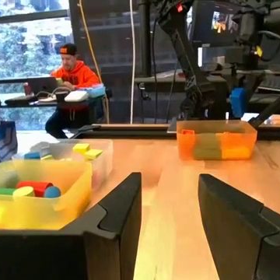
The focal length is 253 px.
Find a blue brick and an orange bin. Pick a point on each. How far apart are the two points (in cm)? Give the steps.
Blue brick: at (238, 99), depth: about 57.5 cm
Orange bin: at (217, 145), depth: about 59.2 cm
Difference in the image plane: about 11.6 cm
Depth difference = 59.2 - 57.5 = 1.7 cm
Distance = sqrt(difference in the image plane^2 + depth difference^2) = sqrt(11.6^2 + 1.7^2) = 11.7 cm
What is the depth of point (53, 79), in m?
2.479
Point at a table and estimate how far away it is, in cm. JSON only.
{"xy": [170, 198], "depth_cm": 45.2}
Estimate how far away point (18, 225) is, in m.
0.381
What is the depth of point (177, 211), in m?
0.414
